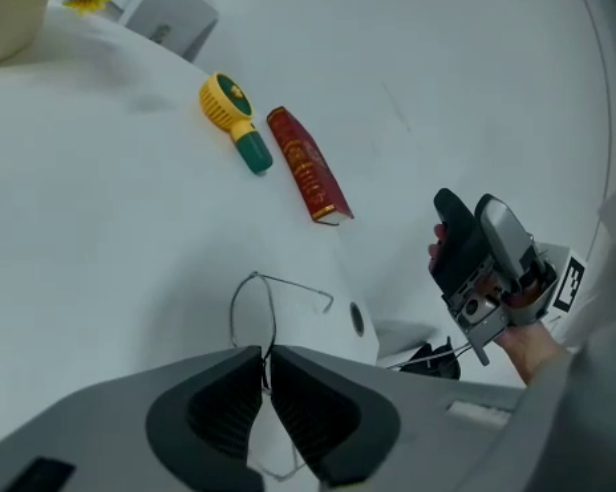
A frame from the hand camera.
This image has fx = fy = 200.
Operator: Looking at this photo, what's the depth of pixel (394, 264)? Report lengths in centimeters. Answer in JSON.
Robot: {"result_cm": 81.0}
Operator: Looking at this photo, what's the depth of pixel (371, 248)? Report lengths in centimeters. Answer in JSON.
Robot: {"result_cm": 78.5}
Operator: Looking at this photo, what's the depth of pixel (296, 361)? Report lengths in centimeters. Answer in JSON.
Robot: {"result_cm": 8.5}
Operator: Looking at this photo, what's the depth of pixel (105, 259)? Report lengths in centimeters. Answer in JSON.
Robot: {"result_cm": 7.7}
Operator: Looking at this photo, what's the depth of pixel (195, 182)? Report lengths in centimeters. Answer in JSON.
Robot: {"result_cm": 16.1}
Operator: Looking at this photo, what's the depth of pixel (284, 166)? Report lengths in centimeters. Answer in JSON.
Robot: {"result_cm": 38.4}
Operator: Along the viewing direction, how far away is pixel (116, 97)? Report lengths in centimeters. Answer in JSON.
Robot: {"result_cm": 10.0}
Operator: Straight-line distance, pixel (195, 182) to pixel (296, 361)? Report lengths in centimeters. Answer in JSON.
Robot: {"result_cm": 16.8}
